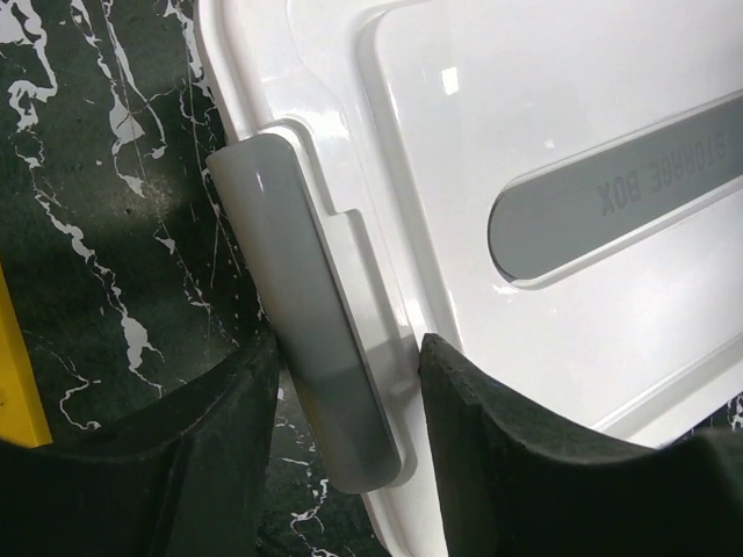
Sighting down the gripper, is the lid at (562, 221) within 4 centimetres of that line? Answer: No.
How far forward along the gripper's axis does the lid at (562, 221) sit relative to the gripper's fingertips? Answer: Around 0.04 metres.
